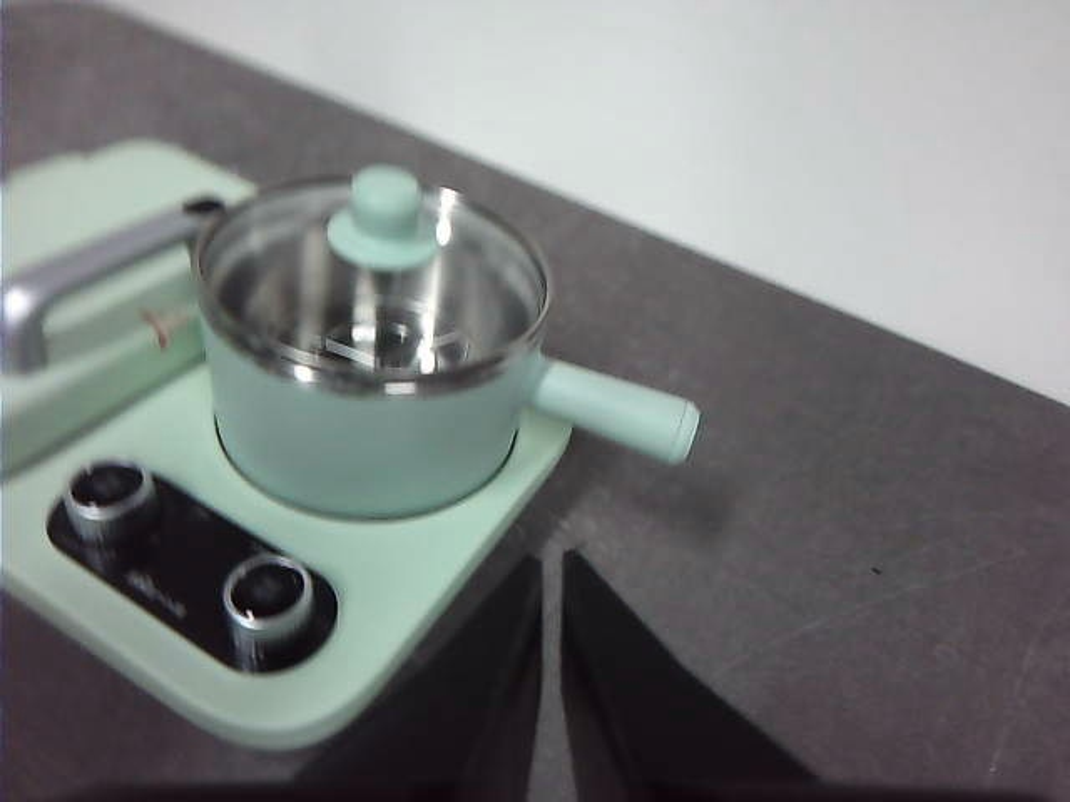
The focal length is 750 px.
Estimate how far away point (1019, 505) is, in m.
0.538
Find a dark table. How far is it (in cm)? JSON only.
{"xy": [868, 552], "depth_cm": 47.6}
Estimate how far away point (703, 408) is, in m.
0.548
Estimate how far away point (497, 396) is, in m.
0.330
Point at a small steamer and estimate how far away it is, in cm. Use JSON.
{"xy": [373, 438], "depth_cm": 31.2}
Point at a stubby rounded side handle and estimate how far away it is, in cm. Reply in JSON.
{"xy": [617, 411], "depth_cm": 35.2}
